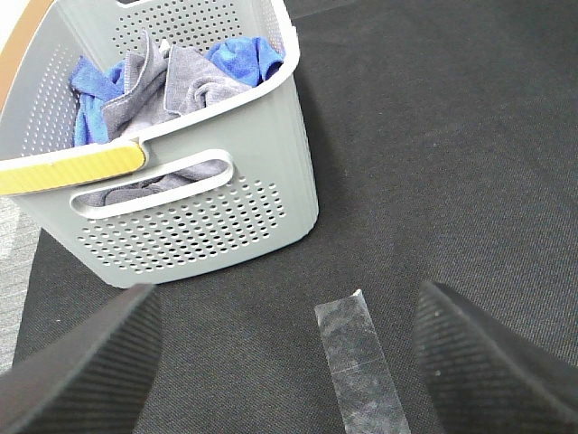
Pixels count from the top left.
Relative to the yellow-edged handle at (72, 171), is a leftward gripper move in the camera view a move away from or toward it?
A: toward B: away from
A
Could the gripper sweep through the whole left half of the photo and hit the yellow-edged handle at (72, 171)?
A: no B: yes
B
